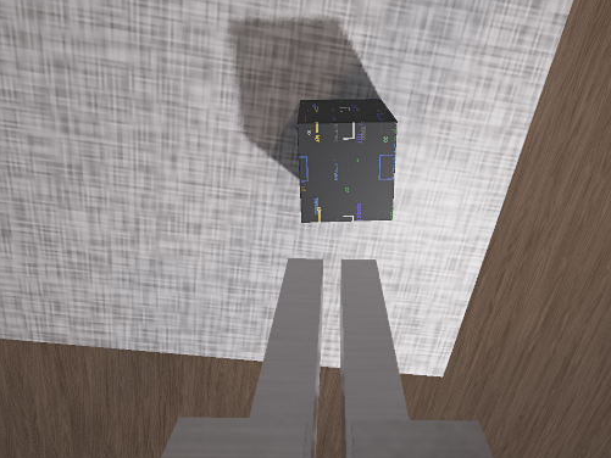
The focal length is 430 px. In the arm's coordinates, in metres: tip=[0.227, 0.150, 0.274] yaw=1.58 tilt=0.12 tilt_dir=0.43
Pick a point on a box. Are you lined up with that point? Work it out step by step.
Box: pixel (346, 160)
Where the gripper would land: (319, 91)
Offset right in the image ≈ 0.023 m
Offset up in the image ≈ -0.042 m
Image right, in the arm's axes = (cos(yaw), sin(yaw)) = (cos(1.58), sin(1.58)) = (-0.009, 1.000)
Image up, in the arm's axes = (-sin(yaw), cos(yaw)) = (-1.000, -0.009)
Move = offset right × image right + offset up × image up = 0.023 × (-0.009, 1.000) + (-0.042) × (-1.000, -0.009) = (0.042, 0.023) m
Target = tip + move = (0.227, 0.150) + (0.042, 0.023) = (0.269, 0.173) m
Length of the move = √(0.042² + 0.023²) = 0.048 m
Lined up (within 0.02 m)? 0.048 ≥ 0.02, so no
